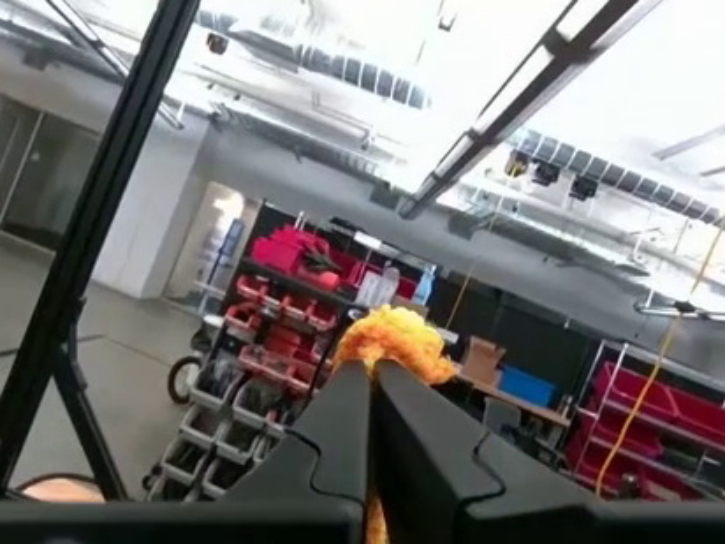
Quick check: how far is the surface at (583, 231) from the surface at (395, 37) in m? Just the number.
2.37
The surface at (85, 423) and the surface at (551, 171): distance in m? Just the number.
4.95
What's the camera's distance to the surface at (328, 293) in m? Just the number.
2.31
